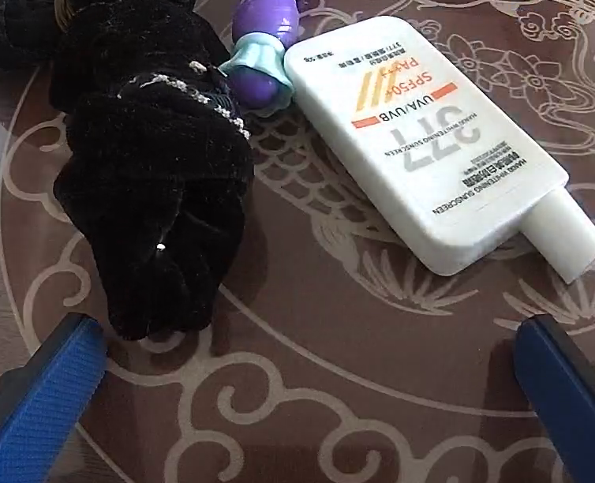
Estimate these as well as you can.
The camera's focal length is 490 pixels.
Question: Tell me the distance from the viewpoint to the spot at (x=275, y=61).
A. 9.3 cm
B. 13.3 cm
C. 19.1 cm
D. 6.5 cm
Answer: B

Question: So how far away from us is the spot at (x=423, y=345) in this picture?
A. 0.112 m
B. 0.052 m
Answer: A

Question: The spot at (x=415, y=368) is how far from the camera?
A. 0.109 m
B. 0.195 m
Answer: A

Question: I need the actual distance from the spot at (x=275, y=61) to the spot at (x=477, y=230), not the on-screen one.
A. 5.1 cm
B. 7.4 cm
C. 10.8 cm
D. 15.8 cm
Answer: B

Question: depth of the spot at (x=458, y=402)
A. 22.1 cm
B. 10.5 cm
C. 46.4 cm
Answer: B

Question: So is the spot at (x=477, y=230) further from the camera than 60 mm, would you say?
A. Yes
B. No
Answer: A

